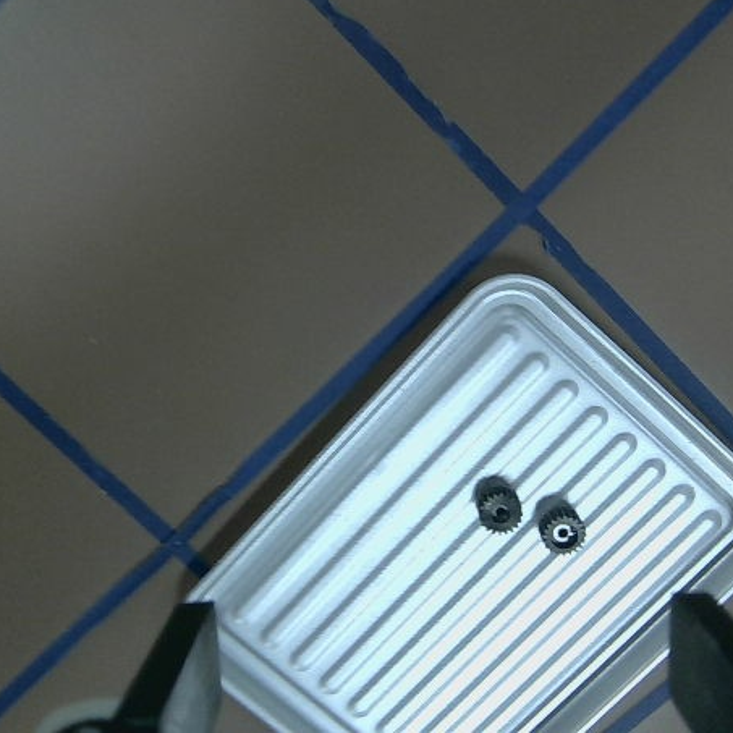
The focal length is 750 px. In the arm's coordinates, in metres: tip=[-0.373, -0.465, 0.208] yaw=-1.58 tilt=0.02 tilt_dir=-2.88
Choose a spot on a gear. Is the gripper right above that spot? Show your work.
Gear: at (562, 529)
Where the gripper would land: (409, 411)
Offset right in the image ~ 0.076 m
Offset up in the image ~ -0.061 m
Image right, in the arm's axes = (cos(yaw), sin(yaw)) = (cos(-1.58), sin(-1.58)) = (-0.009, -1.000)
Image up, in the arm's axes = (-sin(yaw), cos(yaw)) = (1.000, -0.009)
Move = offset right * image right + offset up * image up = 0.076 * (-0.009, -1.000) + (-0.061) * (1.000, -0.009) = (-0.062, -0.075) m
Target = tip + move = (-0.373, -0.465) + (-0.062, -0.075) = (-0.435, -0.540) m
Length of the move = sqrt((-0.062)**2 + (-0.075)**2) = 0.097 m
Lined up (within 0.02 m)? 0.097 >= 0.02, so no
